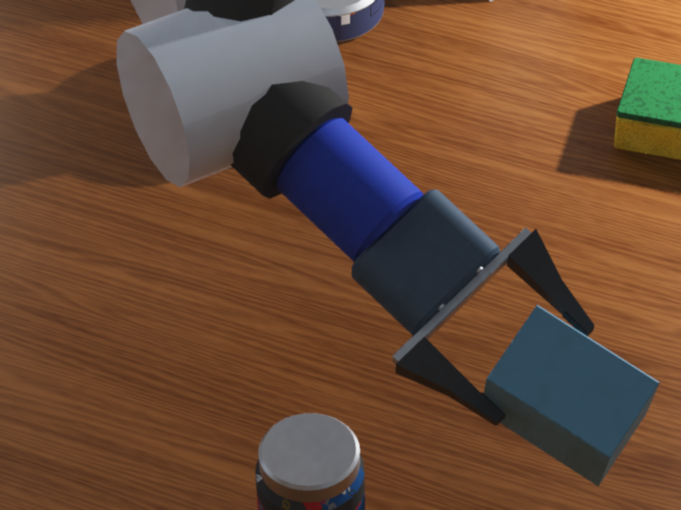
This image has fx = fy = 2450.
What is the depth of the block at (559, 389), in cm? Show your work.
Physical span: about 9.2 cm
Edges: (503, 353), (630, 435)
Span in the image = sqrt((630 - 503)^2 + (435 - 353)^2) = 151 px
Distance from the camera = focal length * physical span / span in the image = 2450 * 9.2 / 151 = 149.3 cm
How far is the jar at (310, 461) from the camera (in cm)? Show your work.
Physical span: about 6.2 cm
Edges: (257, 461), (362, 461)
Span in the image = 362 - 257 = 105 px
Distance from the camera = focal length * physical span / span in the image = 2450 * 6.2 / 105 = 144.7 cm
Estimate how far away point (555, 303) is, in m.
1.534
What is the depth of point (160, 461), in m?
1.626
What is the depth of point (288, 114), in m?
1.534
